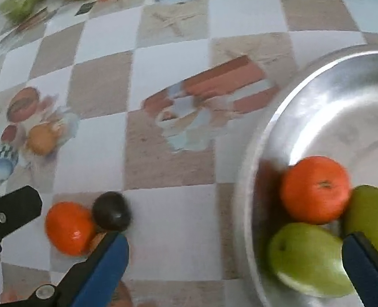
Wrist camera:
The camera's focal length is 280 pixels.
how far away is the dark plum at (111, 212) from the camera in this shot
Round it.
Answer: approximately 16cm
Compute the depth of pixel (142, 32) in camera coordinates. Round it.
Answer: approximately 23cm
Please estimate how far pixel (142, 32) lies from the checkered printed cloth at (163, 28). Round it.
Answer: approximately 2cm
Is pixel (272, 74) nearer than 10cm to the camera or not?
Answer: no
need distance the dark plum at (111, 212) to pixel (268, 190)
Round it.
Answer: approximately 9cm
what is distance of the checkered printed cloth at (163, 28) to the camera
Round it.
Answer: approximately 23cm
